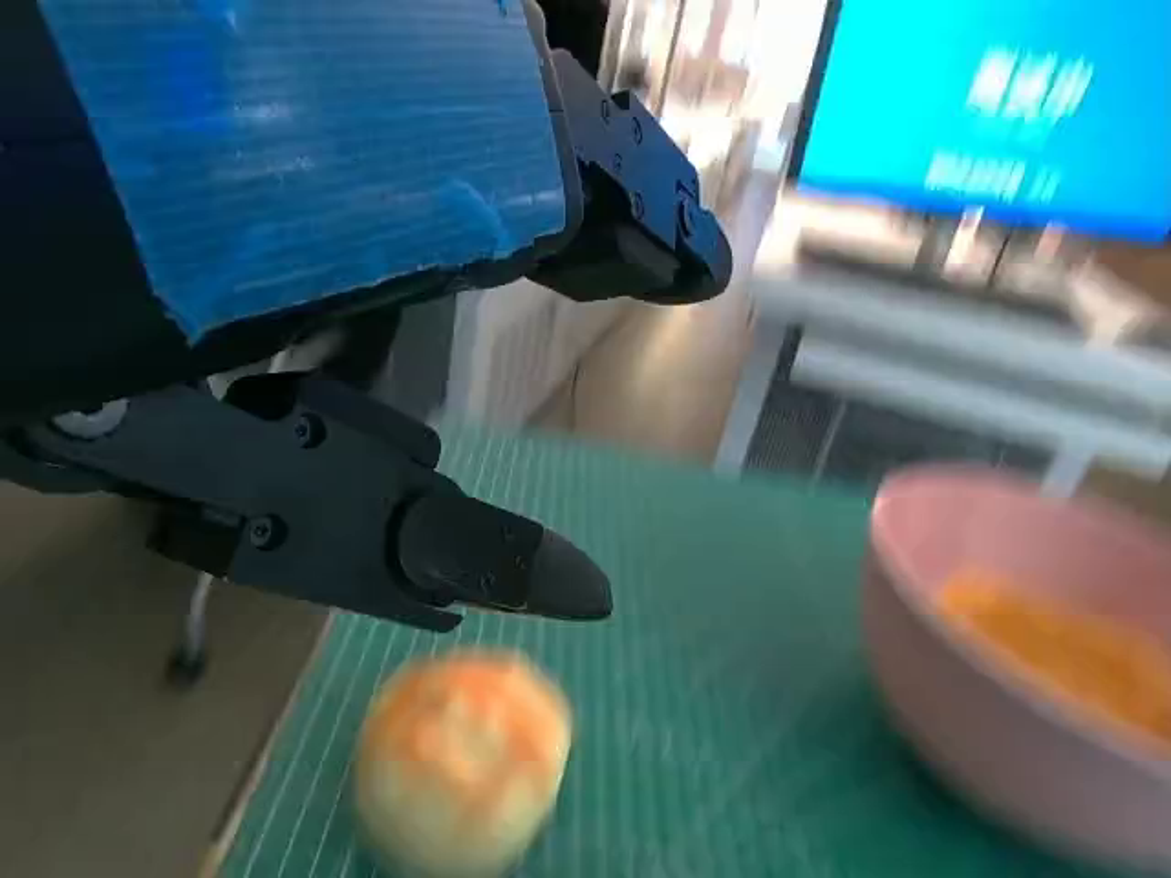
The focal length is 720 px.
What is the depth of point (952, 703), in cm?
25.1
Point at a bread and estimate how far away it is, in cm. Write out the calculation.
Position in the image: (461, 754)
Edge pixels: (355, 763), (564, 763)
Size in the image = 564 - 355 = 209 px
Physical size ≈ 6.8 cm
Depth = focal length × physical size / size in the image = 720 × 6.8 / 209 = 23.4 cm
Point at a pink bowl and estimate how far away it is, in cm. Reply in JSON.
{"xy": [1038, 767], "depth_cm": 23.4}
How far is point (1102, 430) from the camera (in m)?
0.932
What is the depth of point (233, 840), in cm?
22.9
